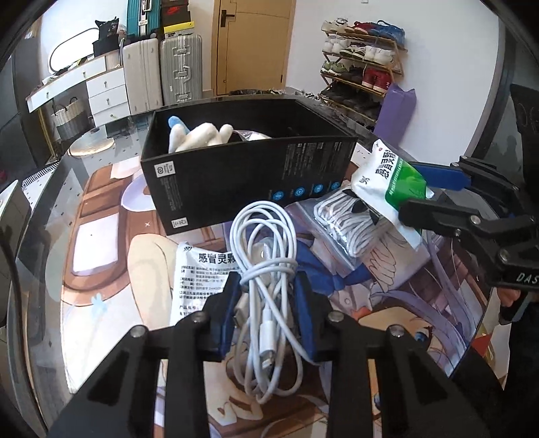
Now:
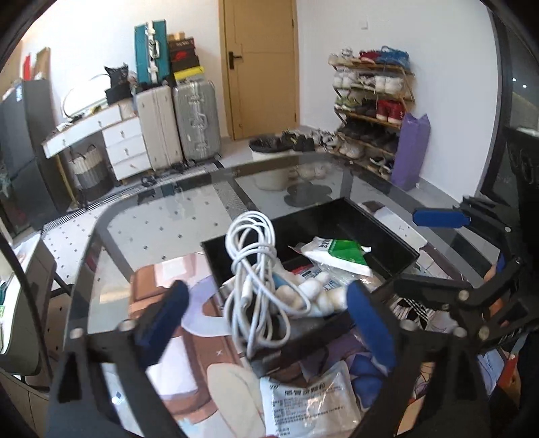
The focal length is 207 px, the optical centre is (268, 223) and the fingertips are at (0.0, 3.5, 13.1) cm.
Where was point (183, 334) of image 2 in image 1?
[120, 211]
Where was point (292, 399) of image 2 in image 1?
[206, 270]
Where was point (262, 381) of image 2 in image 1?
[180, 247]
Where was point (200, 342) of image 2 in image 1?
[133, 217]
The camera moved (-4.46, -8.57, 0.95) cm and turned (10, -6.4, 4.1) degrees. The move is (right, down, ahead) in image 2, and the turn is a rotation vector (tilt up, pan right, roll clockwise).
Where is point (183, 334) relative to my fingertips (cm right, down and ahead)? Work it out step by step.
In image 1: (120, 211)
Lens distortion: too large to triangulate
Depth by eye ~ 18.0 cm
Right of the camera ~ -8.8 cm
Down from the camera ~ 11.4 cm
From the fingertips = (right, down, depth) - fingertips = (-8.8, 11.4, 18.0) - (0.0, 3.5, 13.1) = (-8.8, 7.9, 4.9) cm
Would closing now pinch that exact spot? no
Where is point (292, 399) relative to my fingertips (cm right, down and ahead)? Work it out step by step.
In image 1: (206, 270)
Lens distortion: too large to triangulate
Depth by eye ~ 12.3 cm
Right of the camera ~ 2.0 cm
Down from the camera ~ 14.4 cm
From the fingertips = (right, down, depth) - fingertips = (2.0, 14.4, 12.3) - (0.0, 3.5, 13.1) = (2.0, 10.9, -0.8) cm
Would closing now pinch that exact spot? no
